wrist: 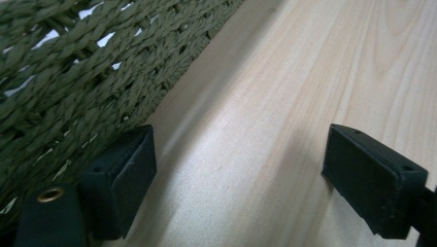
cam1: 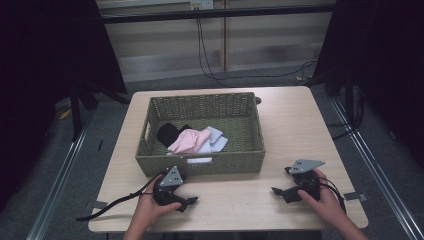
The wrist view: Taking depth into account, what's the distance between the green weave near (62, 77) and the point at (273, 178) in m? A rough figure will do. I'd say 0.09 meters.
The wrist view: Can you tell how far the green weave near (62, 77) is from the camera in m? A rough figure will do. The depth is 0.07 meters.
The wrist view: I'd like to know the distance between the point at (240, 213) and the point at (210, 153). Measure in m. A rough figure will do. Close to 0.03 meters.
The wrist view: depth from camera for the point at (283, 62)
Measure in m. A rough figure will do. 0.14 meters.
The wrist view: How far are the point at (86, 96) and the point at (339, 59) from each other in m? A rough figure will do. It's about 0.14 meters.
